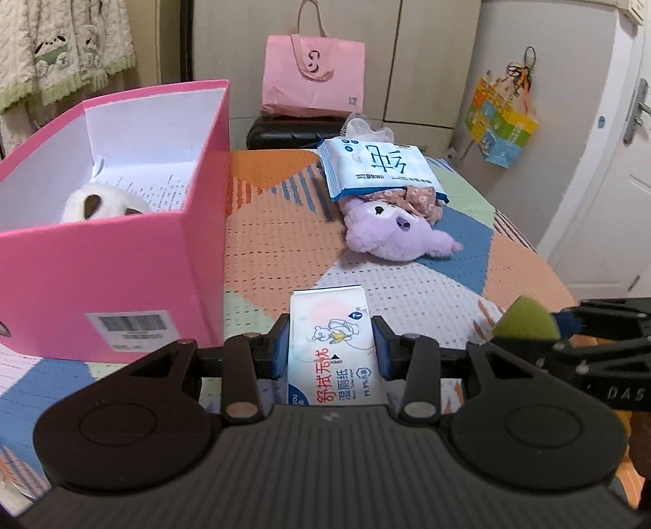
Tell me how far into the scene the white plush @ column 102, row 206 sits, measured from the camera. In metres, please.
The white plush @ column 102, row 206 sits about 0.161 metres away.

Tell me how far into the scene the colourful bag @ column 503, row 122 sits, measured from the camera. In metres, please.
The colourful bag @ column 503, row 122 sits about 0.734 metres away.

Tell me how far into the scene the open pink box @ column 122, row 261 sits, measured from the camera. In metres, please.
The open pink box @ column 122, row 261 sits about 0.103 metres away.

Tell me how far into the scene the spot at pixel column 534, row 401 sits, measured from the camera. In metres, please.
The spot at pixel column 534, row 401 sits about 0.054 metres away.

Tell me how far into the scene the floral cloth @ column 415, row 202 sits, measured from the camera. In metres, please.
The floral cloth @ column 415, row 202 sits about 0.263 metres away.

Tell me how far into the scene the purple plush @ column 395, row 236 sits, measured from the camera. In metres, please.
The purple plush @ column 395, row 236 sits about 0.237 metres away.

